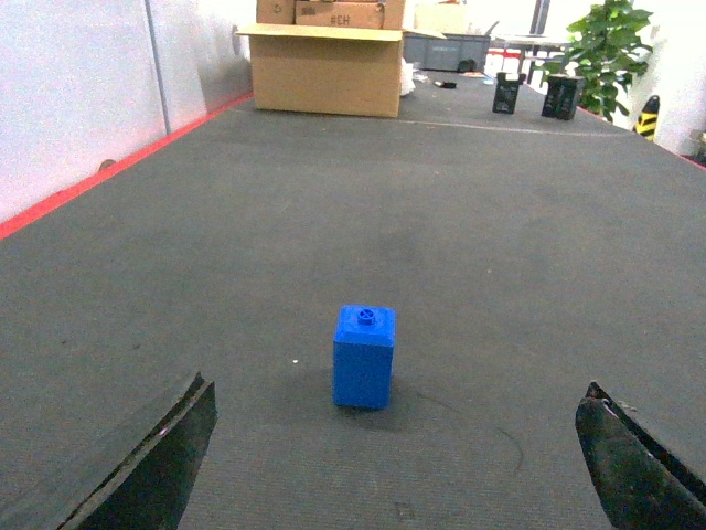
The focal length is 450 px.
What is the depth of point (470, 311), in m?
0.482
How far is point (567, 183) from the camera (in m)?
0.901
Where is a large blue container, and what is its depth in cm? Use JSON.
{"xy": [364, 339], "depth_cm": 32.6}
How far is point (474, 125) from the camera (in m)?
1.344
